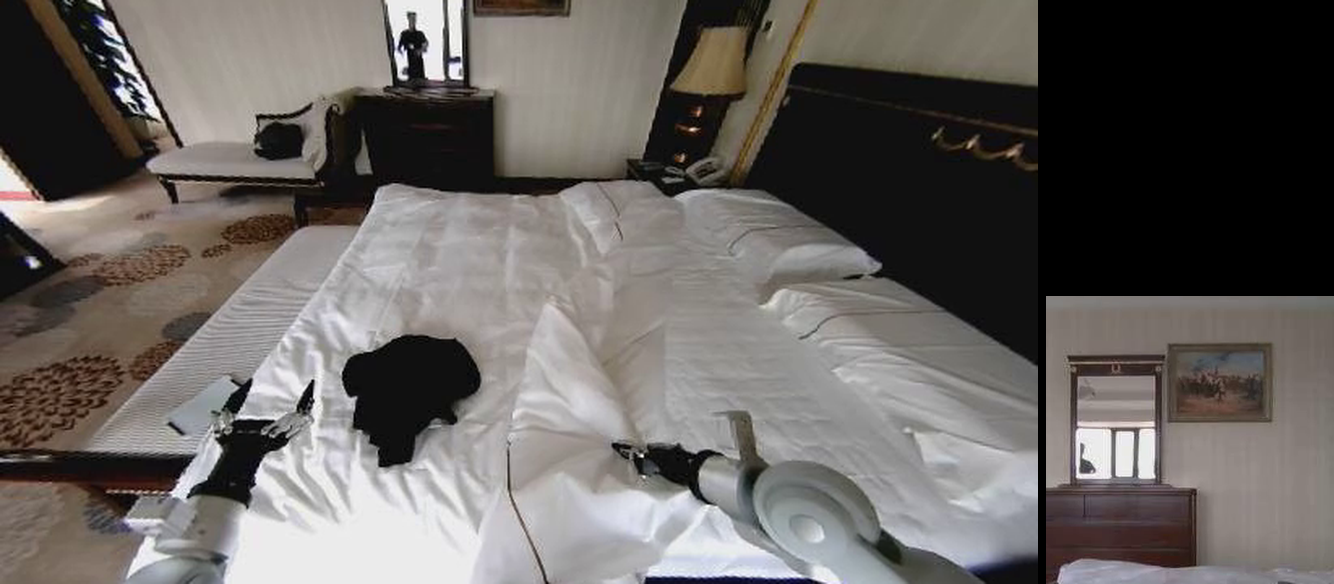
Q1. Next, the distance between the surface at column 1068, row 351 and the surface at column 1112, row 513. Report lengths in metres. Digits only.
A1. 1.37

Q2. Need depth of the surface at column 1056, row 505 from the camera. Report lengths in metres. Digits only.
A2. 3.16

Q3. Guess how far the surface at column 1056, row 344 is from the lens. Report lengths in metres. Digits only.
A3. 3.73

